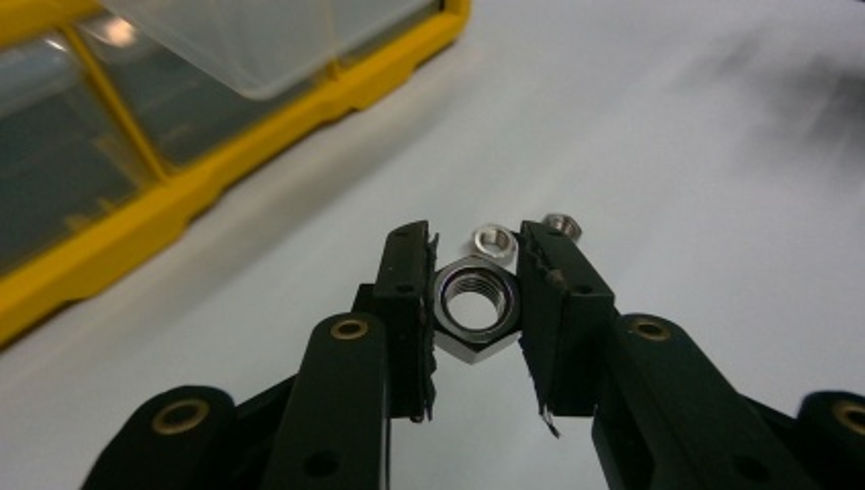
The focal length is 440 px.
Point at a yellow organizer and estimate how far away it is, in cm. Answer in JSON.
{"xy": [121, 158], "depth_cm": 19.8}
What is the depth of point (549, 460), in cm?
17.2
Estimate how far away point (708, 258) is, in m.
0.232
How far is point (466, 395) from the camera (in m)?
0.186
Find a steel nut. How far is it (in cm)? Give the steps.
Position in the image: (472, 274)
Opposite edges: (476, 258), (476, 362)
Apparent span = 362 − 258 = 104 px
True span ≈ 2.5 cm
Depth = focal length × true span ÷ apparent span = 440 × 2.5 ÷ 104 = 10.6 cm
